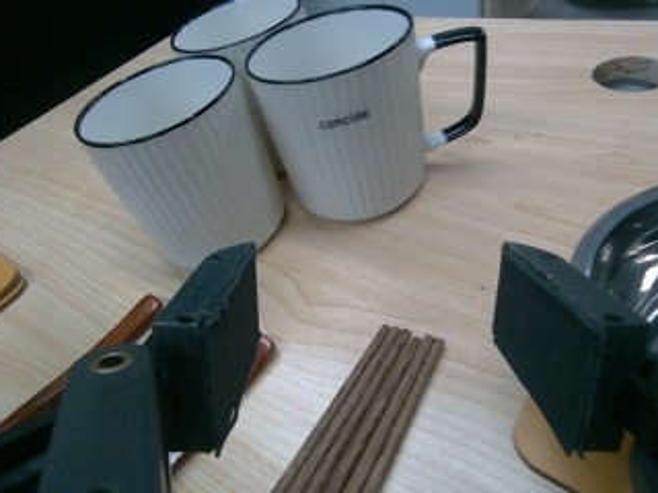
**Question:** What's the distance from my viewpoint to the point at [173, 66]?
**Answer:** 10.2 inches.

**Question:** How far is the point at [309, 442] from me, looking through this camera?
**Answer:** 7.1 inches.

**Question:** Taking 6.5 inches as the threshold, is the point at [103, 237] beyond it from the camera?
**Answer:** Yes.

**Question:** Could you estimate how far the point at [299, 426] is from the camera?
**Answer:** 7.5 inches.

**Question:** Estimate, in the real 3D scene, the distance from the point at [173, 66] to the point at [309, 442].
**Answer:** 8.5 inches.

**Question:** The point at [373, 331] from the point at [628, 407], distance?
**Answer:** 5.9 inches.

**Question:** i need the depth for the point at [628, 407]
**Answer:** 2.7 inches.

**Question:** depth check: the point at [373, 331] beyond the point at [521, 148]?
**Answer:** No.

